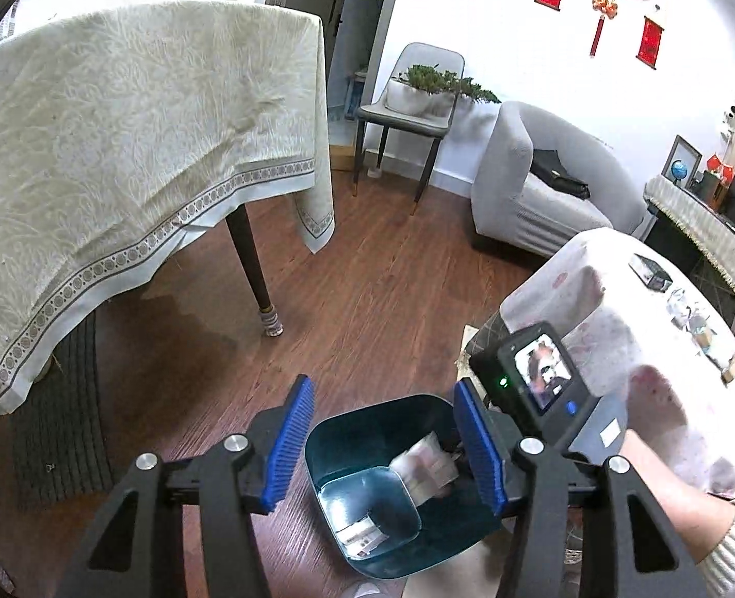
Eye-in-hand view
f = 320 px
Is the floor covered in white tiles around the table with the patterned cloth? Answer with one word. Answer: No
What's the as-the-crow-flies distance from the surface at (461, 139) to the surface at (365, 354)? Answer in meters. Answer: About 1.366 m.
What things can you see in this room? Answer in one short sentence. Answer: There are cloth-covered tables, a chair with potted greenery on it, an armchair, a dark green bin, red wall decorations and a hand-held device with a screen.
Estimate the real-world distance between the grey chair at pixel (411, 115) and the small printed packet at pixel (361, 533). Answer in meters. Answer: About 1.518 m.
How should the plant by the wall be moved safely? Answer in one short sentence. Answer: Hold it by its white pot and keep it upright, without pulling on the leaves.
